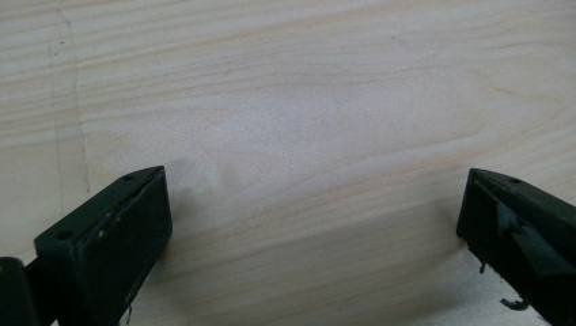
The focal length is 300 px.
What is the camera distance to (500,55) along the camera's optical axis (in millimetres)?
113

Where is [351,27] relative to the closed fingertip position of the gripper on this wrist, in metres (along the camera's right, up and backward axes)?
(0.015, 0.061, -0.002)

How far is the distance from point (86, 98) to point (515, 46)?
0.541ft

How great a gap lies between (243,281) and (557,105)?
129mm

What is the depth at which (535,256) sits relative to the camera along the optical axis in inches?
2.49

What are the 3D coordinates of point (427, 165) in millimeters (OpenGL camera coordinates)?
(49, -1, -103)

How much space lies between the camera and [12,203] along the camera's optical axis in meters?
0.100

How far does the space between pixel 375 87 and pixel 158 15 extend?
0.091 m

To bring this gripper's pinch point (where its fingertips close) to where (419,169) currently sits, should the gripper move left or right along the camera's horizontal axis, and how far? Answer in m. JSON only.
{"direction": "right", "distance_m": 0.036}

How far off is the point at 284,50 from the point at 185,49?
38mm

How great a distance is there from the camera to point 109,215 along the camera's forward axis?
0.063m

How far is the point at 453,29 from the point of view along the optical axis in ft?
0.379

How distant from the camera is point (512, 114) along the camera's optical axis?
0.107 m

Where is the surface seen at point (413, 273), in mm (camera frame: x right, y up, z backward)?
(41, -36, -95)

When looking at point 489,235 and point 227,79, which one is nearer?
point 489,235

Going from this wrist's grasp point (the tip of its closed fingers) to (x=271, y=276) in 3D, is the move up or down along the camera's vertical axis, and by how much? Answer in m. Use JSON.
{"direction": "down", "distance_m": 0.029}

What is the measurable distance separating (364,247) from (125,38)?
0.119m

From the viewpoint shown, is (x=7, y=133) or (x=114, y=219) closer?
(x=114, y=219)

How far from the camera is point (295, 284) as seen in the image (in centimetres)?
9.4

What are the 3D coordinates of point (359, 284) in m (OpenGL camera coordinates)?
(0.023, -0.039, -0.094)

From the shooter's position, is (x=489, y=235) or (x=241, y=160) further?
(x=241, y=160)

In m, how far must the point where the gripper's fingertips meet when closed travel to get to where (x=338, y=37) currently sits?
0.058

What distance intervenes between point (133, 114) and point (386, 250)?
10.1cm

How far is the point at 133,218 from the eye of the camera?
7.0 centimetres

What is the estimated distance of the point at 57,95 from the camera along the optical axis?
10.9 centimetres
